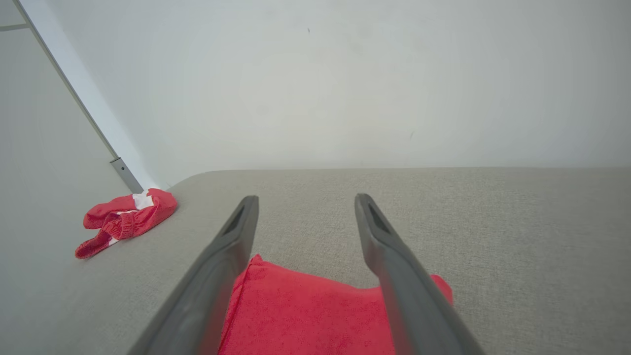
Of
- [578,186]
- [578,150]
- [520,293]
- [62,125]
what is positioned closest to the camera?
[520,293]

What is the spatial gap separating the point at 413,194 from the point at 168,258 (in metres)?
0.355

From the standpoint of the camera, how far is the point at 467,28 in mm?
387

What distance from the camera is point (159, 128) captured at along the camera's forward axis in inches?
35.01

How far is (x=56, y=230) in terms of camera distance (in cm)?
84.2

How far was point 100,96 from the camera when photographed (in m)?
0.937

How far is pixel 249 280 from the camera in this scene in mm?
218

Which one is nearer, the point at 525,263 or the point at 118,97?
the point at 525,263

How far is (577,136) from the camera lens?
1.296 ft

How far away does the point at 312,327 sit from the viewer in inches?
6.99

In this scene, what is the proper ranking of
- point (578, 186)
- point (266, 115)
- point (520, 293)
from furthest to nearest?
point (266, 115)
point (578, 186)
point (520, 293)

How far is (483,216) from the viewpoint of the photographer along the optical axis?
0.260 meters

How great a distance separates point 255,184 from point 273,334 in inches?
13.05

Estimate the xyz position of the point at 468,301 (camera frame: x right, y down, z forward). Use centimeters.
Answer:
(12.1, 8.5, 18.8)

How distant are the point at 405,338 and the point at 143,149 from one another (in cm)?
124.6

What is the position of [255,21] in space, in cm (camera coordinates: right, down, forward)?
(-13.9, -39.1, 53.0)

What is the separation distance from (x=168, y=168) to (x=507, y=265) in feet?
3.778

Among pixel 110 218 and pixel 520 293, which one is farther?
pixel 110 218

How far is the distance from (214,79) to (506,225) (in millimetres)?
728

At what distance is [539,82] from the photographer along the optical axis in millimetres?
383

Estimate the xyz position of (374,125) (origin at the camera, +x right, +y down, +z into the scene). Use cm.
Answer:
(13.1, -15.8, 54.1)

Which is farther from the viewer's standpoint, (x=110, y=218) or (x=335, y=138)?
(x=335, y=138)

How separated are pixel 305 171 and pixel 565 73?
0.462 meters
